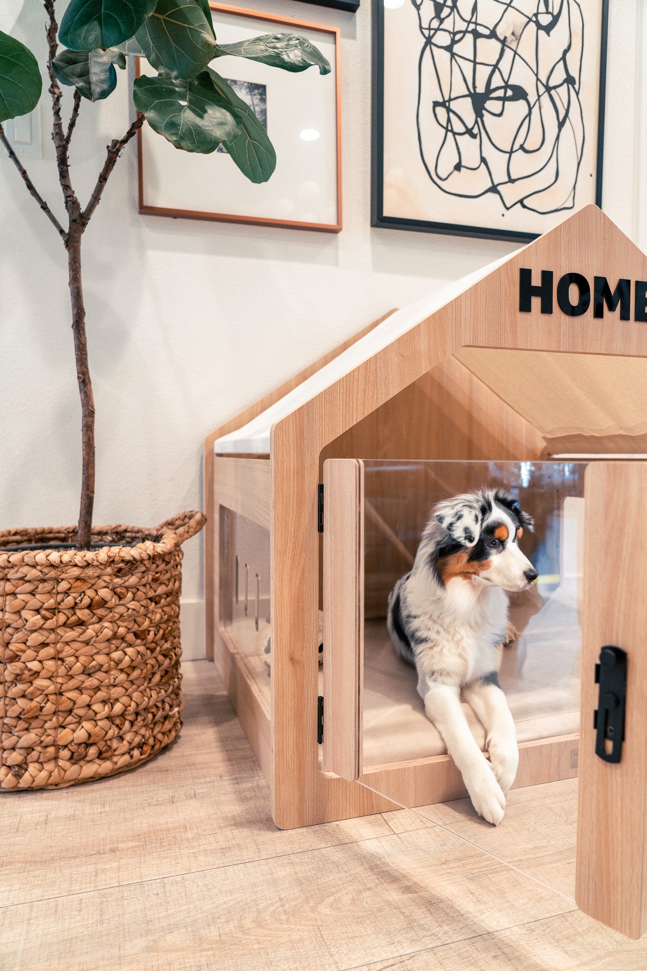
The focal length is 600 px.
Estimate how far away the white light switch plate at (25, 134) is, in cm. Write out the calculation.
Endpoints: (39, 104), (39, 157)
Physical size ≈ 10.5 cm
Size in the image = 157 - 104 = 53 px
Depth = focal length × physical size / size in the image = 600 × 10.5 / 53 = 118.9 cm
